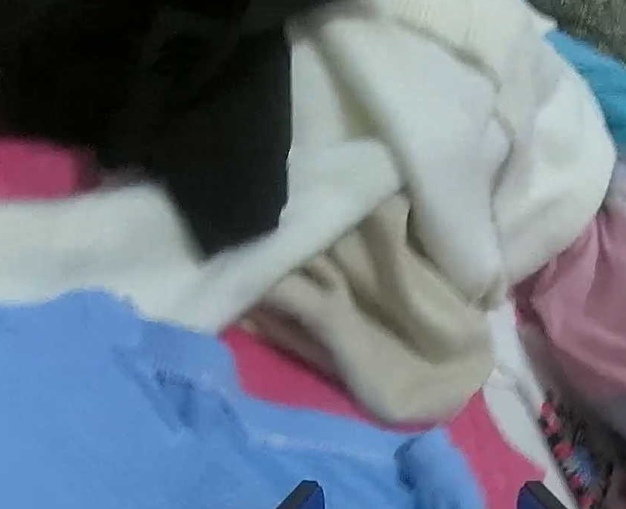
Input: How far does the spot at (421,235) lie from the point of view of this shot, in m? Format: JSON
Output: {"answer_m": 0.289}
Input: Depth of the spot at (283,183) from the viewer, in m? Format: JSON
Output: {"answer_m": 0.239}
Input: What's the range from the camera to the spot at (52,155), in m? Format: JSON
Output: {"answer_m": 0.240}
